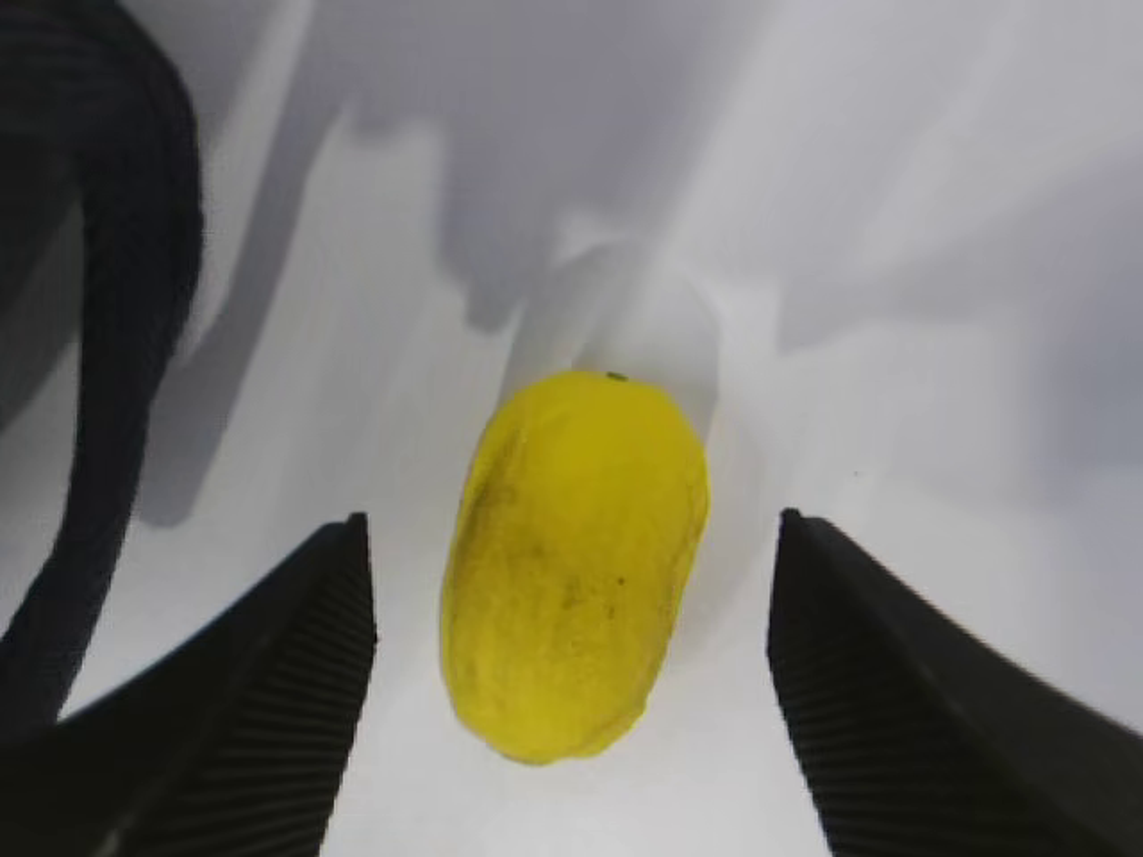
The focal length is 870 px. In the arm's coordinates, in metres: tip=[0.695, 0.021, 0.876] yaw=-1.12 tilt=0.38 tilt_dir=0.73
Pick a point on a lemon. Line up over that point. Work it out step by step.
Lemon: at (575, 565)
Spot straight below the gripper: (577, 548)
Gap right in the image ≈ 0.000 m
Gap up in the image ≈ -0.002 m
Image right, in the arm's axes = (cos(yaw), sin(yaw)) = (cos(-1.12), sin(-1.12)) = (0.436, -0.900)
Image up, in the arm's axes = (-sin(yaw), cos(yaw)) = (0.900, 0.436)
Move = gap right × image right + gap up × image up = 0.000 × (0.436, -0.900) + (-0.002) × (0.900, 0.436) = (-0.002, -0.001) m
New position = tip + move = (0.695, 0.021) + (-0.002, -0.001) = (0.693, 0.020) m
Length of the move = √((-0.002)² + (-0.001)²) = 0.002 m
Lined up to begin with (within 0.02 m)? 0.002 < 0.02, so yes
